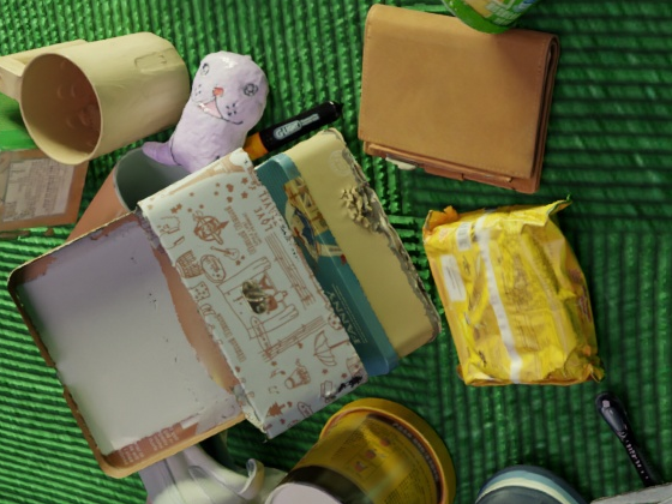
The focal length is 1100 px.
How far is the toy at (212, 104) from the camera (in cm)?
82.1
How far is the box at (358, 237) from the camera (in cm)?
78.1
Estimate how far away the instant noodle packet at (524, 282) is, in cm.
74.0
